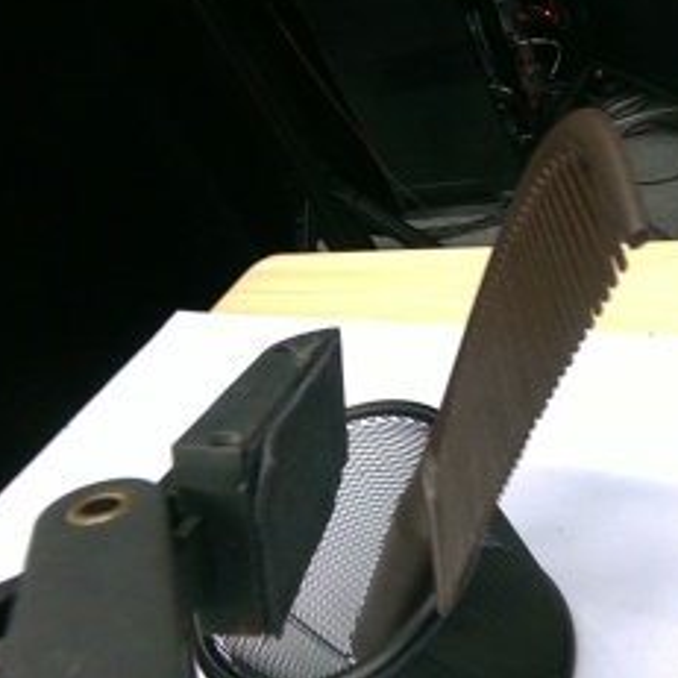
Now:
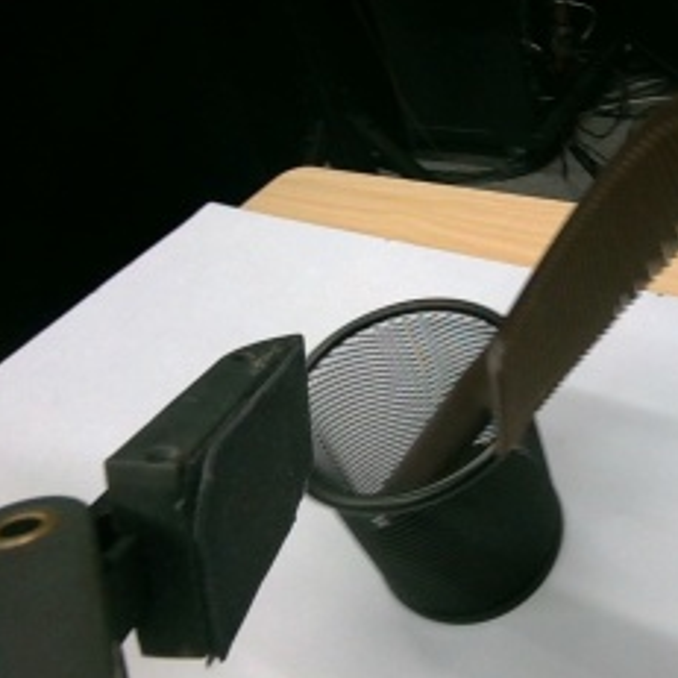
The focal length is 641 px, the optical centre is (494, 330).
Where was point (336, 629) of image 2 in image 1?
out of view
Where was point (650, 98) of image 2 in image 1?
[629, 117]
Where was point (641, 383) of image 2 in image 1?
[643, 443]
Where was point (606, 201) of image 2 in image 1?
[507, 272]
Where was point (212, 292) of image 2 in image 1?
[182, 409]
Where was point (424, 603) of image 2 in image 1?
out of view
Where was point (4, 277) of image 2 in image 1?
[17, 413]
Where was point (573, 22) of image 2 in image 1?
[540, 58]
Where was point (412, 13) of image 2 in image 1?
[378, 81]
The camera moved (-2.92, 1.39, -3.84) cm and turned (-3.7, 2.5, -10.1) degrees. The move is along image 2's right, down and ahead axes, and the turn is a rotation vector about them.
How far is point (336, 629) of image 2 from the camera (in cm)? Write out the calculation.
Same point in image 1: out of view, so can't triangulate
Depth by eye ≈ 26.1 cm
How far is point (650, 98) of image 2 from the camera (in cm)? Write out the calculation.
Same point in image 1: (629, 117)
Lens distortion: small
Without the rotation = (629, 117) rotated by (3.7, -2.5, 10.1) degrees = (642, 98)
Disparity in x = 642 - 650 = -8 px, too small to triangulate
Depth by eye ≈ 181.2 cm
